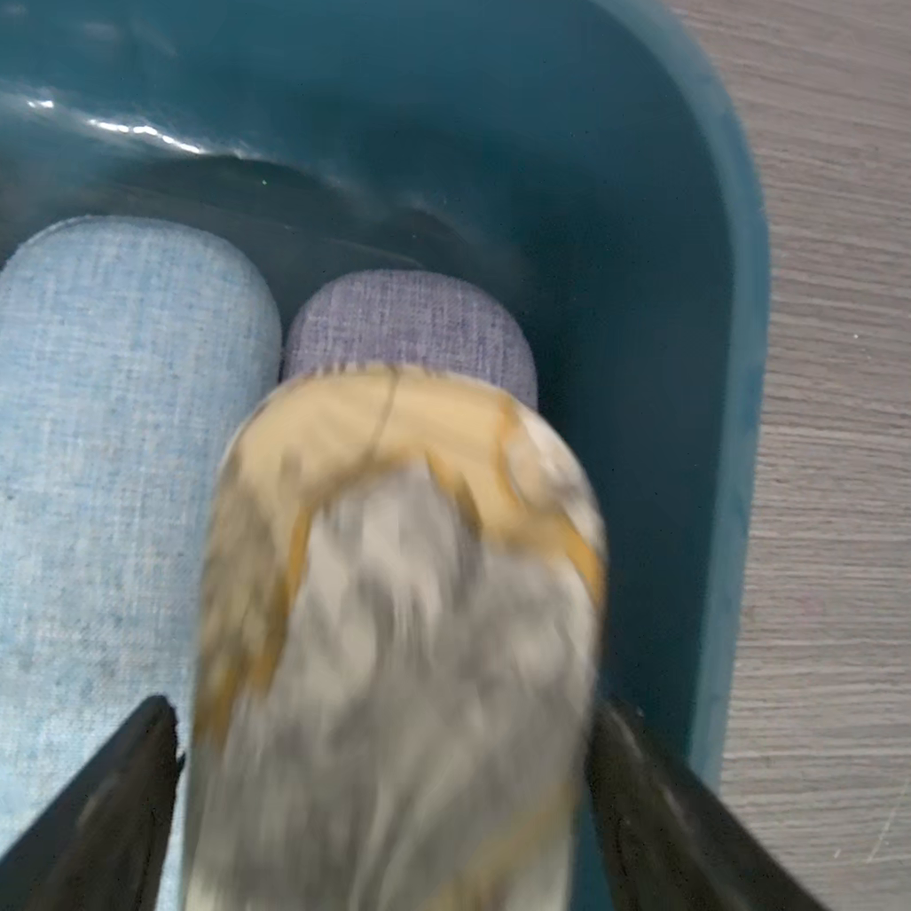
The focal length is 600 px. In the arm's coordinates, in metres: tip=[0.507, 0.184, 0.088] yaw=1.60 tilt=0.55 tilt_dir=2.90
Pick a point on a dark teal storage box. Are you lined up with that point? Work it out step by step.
Dark teal storage box: pixel (275, 48)
Spot straight below the gripper: (357, 597)
Error right in the picture ≈ -0.022 m
Error up in the picture ≈ 0.111 m
Picture right, in the arm's axes = (cos(yaw), sin(yaw)) = (cos(1.60), sin(1.60)) = (-0.029, 1.000)
Picture up, in the arm's axes = (-sin(yaw), cos(yaw)) = (-1.000, -0.029)
Move = error right × picture right + error up × picture up = -0.022 × (-0.029, 1.000) + 0.111 × (-1.000, -0.029) = (-0.110, -0.025) m
Target = tip + move = (0.507, 0.184) + (-0.110, -0.025) = (0.397, 0.159) m
Distance to move = √((-0.110)² + (-0.025)²) = 0.113 m
Lined up (within 0.02 m)? 0.113 ≥ 0.02, so no
